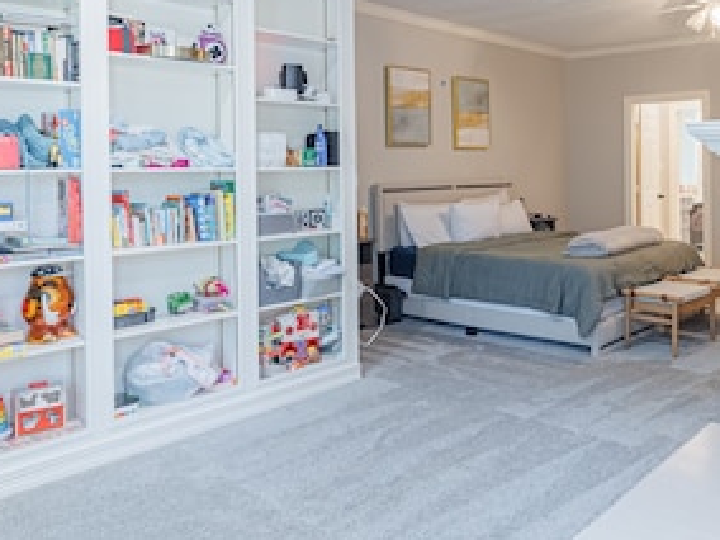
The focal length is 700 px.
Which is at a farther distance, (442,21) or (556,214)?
(556,214)

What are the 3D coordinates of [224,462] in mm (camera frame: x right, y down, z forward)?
(-546, 789, 3192)

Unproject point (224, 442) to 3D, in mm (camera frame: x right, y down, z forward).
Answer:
(-589, 759, 3426)

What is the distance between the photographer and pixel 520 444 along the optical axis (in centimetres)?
316

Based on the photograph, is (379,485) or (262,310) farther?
(262,310)

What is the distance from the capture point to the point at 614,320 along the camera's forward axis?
4.65m

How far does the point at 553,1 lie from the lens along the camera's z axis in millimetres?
5233

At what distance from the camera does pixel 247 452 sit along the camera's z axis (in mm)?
3282

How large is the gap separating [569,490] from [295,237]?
204cm

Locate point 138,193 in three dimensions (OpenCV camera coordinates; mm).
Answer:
(-1063, -391, 3584)

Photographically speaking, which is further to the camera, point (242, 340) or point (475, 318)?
point (475, 318)

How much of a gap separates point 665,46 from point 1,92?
238 inches

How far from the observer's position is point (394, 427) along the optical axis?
3467 mm

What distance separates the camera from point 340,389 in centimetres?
410

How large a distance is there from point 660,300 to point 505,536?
256 centimetres

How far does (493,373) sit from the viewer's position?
424 cm

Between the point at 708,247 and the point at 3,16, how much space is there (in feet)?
20.4

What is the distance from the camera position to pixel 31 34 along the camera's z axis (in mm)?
2972

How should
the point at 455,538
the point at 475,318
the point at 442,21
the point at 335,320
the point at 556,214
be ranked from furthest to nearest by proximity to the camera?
the point at 556,214, the point at 442,21, the point at 475,318, the point at 335,320, the point at 455,538

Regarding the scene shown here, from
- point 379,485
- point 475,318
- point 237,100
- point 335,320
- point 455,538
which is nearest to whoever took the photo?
point 455,538

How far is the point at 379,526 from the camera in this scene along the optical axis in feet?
8.36

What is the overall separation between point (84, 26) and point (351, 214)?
1.74m

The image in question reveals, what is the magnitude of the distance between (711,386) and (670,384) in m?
0.21
